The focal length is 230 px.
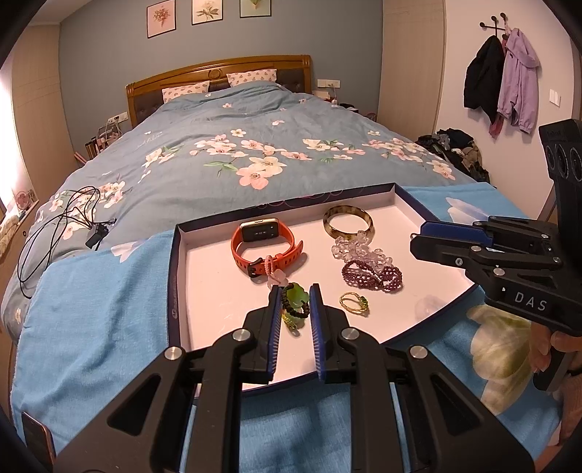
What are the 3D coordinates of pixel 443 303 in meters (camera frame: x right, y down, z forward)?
(0.152, 0.068, 0.179)

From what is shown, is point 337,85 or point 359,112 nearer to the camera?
point 337,85

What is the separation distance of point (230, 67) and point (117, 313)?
2117 mm

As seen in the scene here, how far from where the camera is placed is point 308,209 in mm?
272

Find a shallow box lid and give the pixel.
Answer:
(178, 262)

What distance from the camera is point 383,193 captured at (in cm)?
29.6

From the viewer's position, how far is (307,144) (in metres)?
0.774

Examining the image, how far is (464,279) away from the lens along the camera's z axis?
0.196 m

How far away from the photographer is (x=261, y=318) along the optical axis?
0.306ft

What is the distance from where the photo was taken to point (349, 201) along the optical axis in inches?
11.25

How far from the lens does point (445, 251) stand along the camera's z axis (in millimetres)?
116

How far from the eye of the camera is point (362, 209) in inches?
11.59

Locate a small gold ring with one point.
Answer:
(354,303)

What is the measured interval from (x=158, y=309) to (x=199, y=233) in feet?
0.323

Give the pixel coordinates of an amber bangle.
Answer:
(348,220)

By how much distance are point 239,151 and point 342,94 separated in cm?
204.1

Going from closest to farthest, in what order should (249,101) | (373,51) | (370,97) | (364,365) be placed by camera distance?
(364,365), (249,101), (373,51), (370,97)

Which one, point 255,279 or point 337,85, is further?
point 337,85

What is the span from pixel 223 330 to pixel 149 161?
2.351ft

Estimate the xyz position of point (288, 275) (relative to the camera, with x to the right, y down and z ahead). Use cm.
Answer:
(-0.3, 3.7, 21.4)

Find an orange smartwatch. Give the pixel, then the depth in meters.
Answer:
(264, 243), 0.246 meters
